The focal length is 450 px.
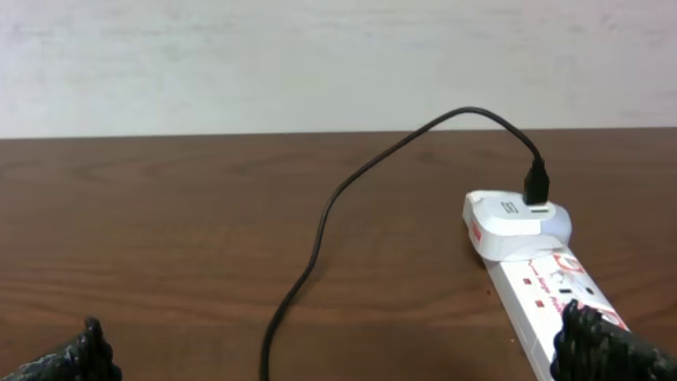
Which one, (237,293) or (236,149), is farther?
(236,149)

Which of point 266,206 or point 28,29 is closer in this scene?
point 266,206

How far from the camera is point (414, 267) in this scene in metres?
0.374

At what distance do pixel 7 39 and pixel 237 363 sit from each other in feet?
1.768

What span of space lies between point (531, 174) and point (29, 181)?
538 mm

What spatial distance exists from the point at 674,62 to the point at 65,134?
0.819 metres

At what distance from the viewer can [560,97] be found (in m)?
0.602

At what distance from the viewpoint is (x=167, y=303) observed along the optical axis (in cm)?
33.9

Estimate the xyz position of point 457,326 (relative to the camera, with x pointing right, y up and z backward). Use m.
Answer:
(0.084, -0.096, -0.317)

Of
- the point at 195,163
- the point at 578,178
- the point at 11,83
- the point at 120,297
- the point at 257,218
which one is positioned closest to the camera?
the point at 120,297

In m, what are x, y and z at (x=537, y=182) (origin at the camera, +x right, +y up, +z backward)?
(0.147, 0.005, -0.337)

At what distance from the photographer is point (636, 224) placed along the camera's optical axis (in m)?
0.422

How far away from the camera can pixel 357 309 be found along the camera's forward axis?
13.06 inches

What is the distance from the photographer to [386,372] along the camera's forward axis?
284 millimetres

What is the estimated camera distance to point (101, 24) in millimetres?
548

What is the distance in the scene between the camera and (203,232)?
16.53 inches

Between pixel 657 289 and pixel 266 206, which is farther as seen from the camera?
pixel 266 206

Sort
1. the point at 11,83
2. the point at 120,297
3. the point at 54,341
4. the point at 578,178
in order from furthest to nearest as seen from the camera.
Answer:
the point at 11,83, the point at 578,178, the point at 120,297, the point at 54,341

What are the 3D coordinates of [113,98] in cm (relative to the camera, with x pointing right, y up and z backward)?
(-30.4, 12.4, -59.6)

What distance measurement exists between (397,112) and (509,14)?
0.579 ft

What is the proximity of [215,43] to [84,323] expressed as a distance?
0.373m

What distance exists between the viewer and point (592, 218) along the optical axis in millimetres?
432

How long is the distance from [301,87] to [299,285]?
1.043ft
